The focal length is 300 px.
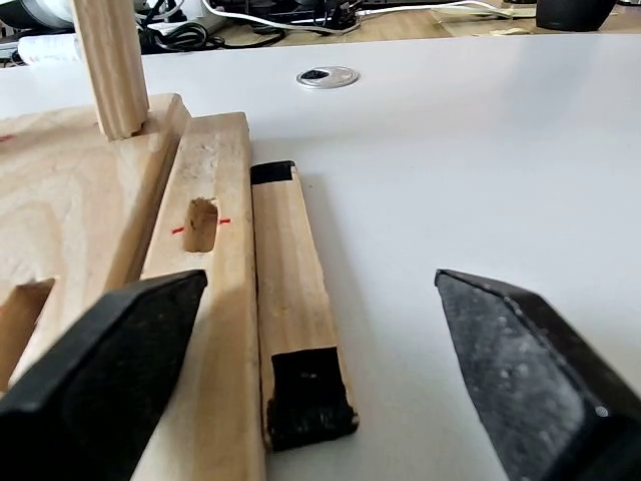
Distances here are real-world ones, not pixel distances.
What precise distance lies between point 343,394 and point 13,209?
0.157m

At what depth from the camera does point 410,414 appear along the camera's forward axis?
88 mm

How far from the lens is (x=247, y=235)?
4.74 inches

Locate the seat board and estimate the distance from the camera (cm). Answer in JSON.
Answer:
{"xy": [61, 200], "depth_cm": 13.2}

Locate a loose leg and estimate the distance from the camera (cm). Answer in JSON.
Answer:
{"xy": [296, 271], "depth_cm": 11.5}

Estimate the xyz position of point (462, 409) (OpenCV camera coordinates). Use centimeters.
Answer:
(4.1, 4.3, 8.8)

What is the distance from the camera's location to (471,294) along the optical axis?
7.7 cm

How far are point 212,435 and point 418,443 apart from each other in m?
0.054

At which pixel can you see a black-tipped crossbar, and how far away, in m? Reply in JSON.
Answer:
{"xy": [291, 301], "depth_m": 0.106}

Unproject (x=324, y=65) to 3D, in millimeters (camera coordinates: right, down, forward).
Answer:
(3, -201, 317)

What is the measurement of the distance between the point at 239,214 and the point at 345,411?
0.085 meters

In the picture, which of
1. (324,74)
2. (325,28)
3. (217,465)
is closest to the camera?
(217,465)

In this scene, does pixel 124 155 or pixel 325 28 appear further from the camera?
pixel 325 28

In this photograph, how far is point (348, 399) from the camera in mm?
86

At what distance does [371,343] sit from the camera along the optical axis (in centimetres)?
10.4

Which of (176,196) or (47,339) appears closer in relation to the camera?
(47,339)

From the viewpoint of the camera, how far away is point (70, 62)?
15.57 inches

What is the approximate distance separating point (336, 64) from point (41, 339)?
0.336 meters

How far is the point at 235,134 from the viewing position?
0.577 feet

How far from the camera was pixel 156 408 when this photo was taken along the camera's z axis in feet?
0.236
